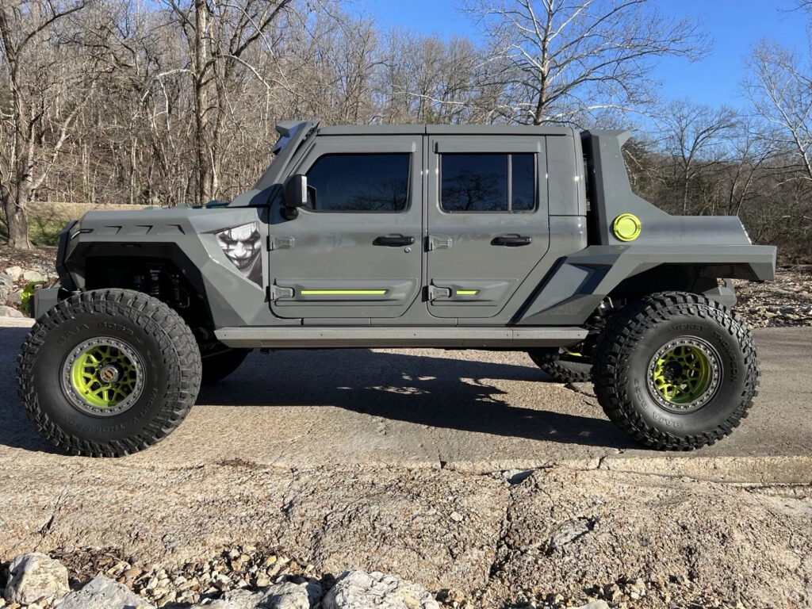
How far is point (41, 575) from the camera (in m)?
2.287
